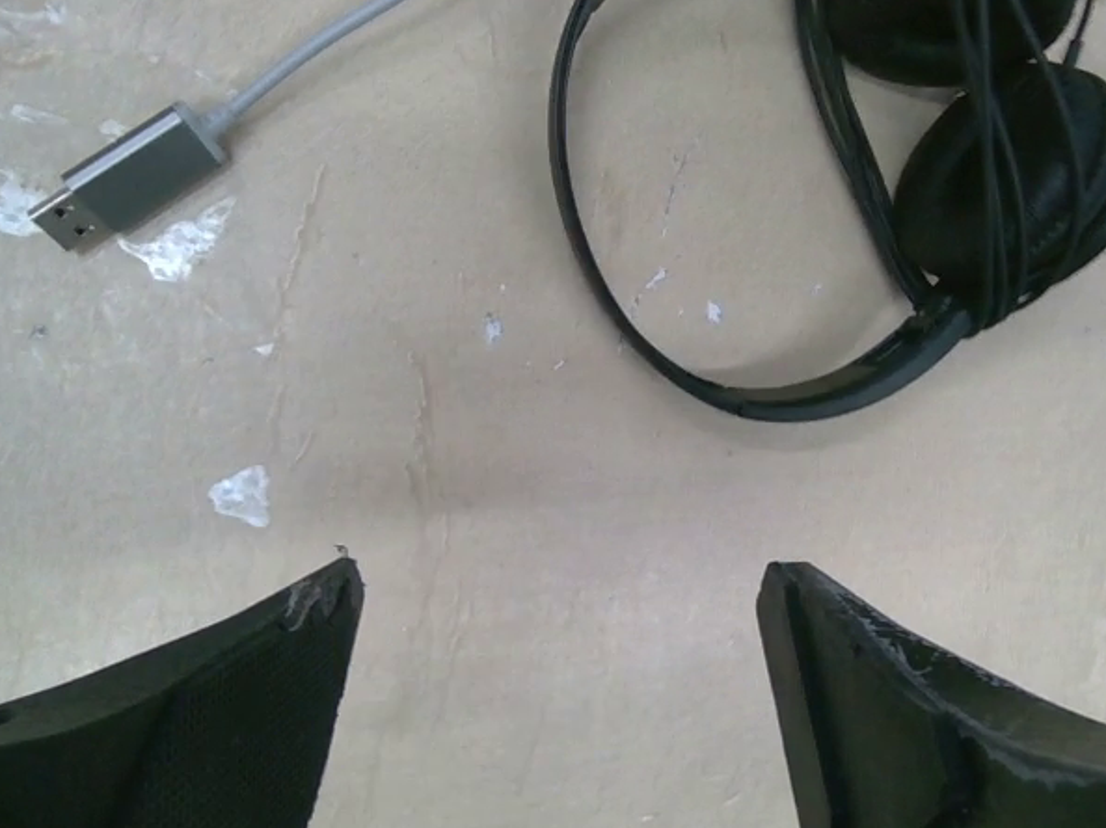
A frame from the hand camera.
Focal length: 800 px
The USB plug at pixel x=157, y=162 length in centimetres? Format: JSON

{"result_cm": 4.8}

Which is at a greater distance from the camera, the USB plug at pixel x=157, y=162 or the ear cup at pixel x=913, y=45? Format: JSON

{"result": "ear cup"}

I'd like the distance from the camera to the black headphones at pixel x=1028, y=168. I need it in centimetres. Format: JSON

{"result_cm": 21.7}

